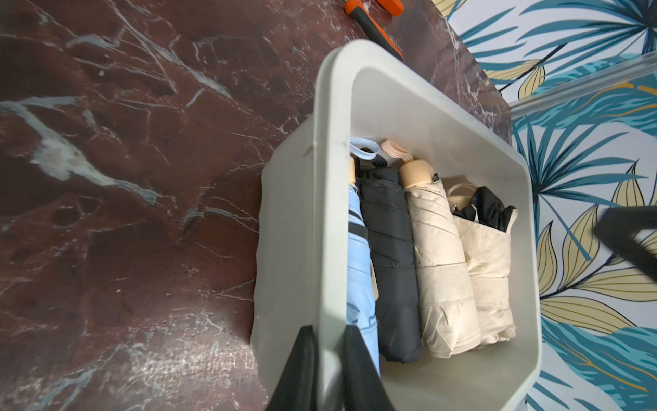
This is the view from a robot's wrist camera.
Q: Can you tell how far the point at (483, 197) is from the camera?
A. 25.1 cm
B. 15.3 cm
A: A
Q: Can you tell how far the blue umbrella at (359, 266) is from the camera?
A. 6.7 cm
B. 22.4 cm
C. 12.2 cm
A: C
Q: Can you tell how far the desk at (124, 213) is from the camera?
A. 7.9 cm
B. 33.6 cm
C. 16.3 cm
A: C
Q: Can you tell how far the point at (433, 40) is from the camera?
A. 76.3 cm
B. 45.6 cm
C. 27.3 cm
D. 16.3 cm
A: B
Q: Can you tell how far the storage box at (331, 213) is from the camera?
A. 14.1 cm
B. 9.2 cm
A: B
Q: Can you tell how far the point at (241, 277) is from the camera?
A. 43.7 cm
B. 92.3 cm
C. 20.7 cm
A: C
